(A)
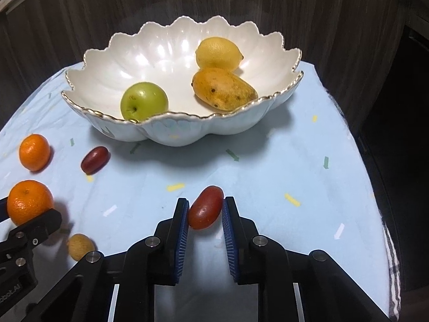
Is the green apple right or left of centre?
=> left
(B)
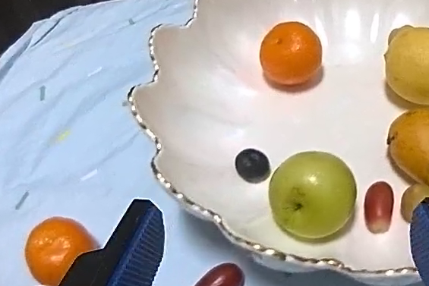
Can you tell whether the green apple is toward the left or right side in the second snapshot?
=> right
